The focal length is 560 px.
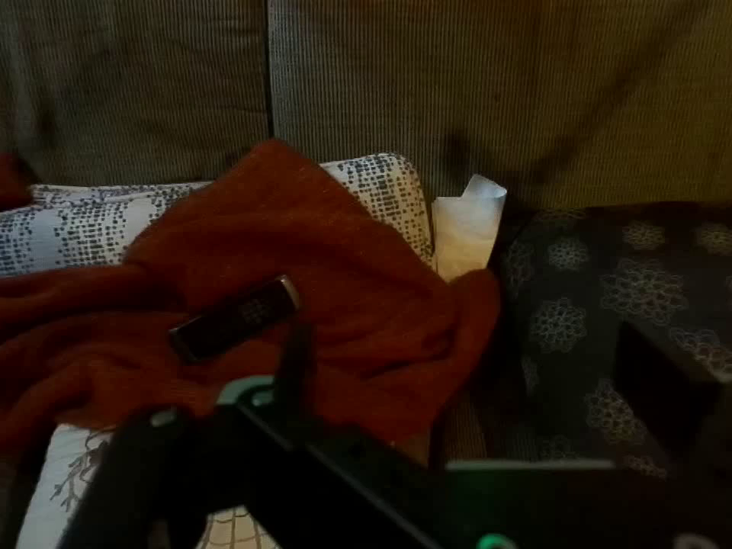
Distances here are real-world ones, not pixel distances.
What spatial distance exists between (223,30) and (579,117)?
1.609 ft

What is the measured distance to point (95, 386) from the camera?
588 millimetres

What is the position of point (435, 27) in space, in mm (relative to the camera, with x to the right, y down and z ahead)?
(88, -315, 716)

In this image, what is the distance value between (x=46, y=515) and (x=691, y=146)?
902 millimetres

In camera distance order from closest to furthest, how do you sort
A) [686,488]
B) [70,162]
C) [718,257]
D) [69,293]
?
1. [686,488]
2. [69,293]
3. [718,257]
4. [70,162]

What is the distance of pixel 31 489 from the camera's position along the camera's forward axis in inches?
27.13

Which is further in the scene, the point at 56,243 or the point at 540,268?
the point at 540,268

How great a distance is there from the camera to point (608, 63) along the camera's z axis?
0.74 meters

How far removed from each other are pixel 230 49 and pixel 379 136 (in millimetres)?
229

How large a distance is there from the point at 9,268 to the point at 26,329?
0.09 m

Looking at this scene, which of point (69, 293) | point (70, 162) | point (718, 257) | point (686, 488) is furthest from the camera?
point (70, 162)

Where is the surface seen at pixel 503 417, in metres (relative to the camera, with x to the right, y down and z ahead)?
(0.192, 0.200, 0.781)

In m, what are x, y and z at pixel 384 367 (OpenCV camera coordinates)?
(0.022, 0.112, 0.670)

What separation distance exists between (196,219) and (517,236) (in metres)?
0.45

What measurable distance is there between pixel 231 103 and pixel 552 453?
2.043 ft

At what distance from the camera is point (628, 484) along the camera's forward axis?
0.303 ft

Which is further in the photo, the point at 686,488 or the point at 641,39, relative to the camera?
the point at 641,39

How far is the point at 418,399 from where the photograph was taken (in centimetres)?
66.3

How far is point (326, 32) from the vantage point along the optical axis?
2.352 ft

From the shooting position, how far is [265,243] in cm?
63.8

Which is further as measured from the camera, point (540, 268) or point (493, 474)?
point (540, 268)

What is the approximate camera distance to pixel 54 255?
681 mm

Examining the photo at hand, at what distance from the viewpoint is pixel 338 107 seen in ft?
2.47
